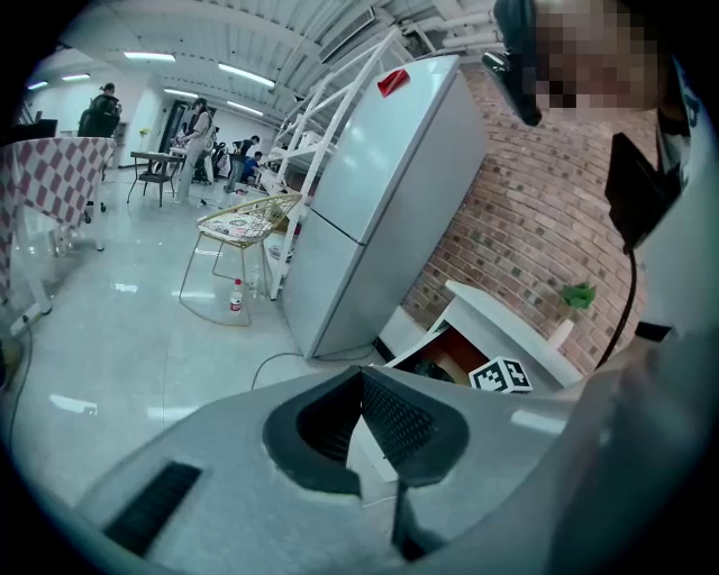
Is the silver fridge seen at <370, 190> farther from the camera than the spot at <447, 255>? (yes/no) no
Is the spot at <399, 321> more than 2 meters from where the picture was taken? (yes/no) no
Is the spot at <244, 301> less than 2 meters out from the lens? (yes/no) yes
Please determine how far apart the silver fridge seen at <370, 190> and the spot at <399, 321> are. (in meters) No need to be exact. Best guess: 0.82 meters.
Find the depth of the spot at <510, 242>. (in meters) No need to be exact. Estimated at 0.66 meters.
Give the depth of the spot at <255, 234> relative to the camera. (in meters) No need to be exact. 0.68 meters, roughly.
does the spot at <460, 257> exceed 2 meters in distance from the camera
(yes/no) no
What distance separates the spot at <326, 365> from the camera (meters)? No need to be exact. 0.87 meters.
